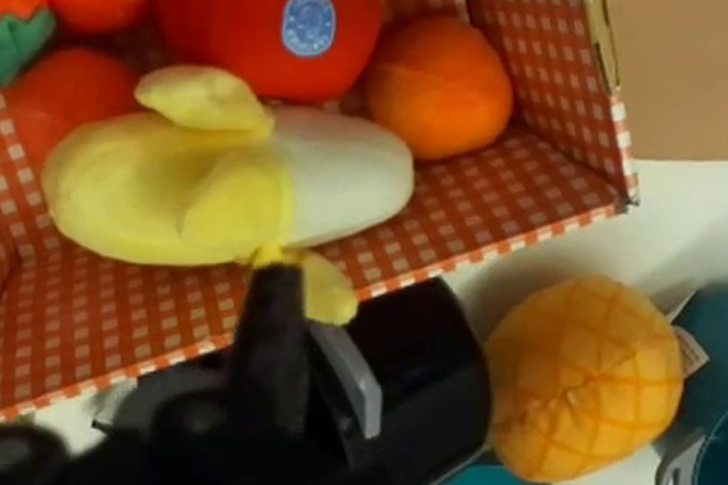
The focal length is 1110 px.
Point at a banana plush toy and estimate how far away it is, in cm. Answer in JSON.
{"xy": [215, 180], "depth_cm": 36.0}
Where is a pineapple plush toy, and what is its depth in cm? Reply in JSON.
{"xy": [585, 359], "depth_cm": 48.8}
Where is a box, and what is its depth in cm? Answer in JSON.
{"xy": [25, 321], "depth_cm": 42.1}
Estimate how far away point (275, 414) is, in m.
0.122
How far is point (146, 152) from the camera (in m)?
0.363
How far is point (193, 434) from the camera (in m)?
0.112
